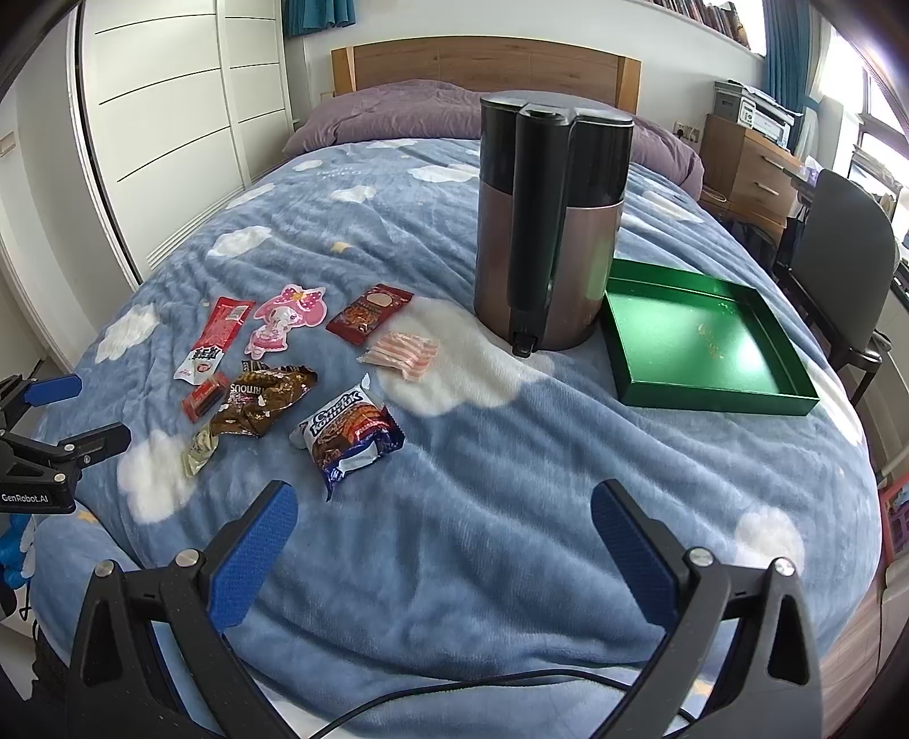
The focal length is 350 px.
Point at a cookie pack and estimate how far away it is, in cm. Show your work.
Position in the image: (346, 440)
Edge pixels: (314, 461), (387, 409)
Apparent size = √((387 - 314)² + (461 - 409)²) = 90 px
Actual size ≈ 6.9 cm
Distance = focal length × actual size / apparent size = 350 × 6.9 / 90 = 26.8 cm
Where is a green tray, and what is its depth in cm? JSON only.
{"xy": [705, 336], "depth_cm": 34.6}
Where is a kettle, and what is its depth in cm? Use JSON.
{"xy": [551, 227], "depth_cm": 19.7}
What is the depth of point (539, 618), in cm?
18.0
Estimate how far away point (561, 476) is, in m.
0.250
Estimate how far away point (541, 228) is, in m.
0.197
